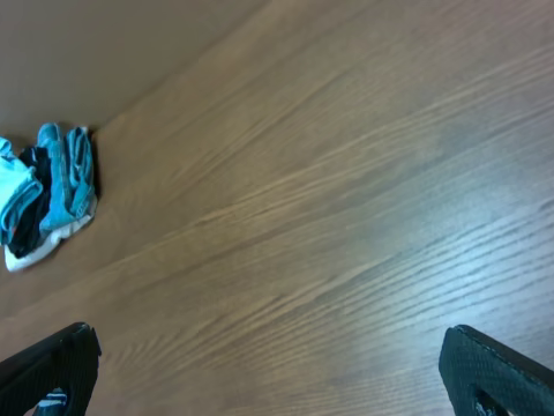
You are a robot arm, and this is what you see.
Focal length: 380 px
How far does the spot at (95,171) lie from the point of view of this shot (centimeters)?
It's about 85.7cm away.
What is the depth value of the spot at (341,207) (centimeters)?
About 48.1cm from the camera.
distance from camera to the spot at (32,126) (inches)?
34.1in.
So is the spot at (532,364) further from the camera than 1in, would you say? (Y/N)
Y
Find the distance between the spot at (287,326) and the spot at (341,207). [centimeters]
Close to 16.4cm.
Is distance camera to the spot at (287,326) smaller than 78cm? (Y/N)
Y
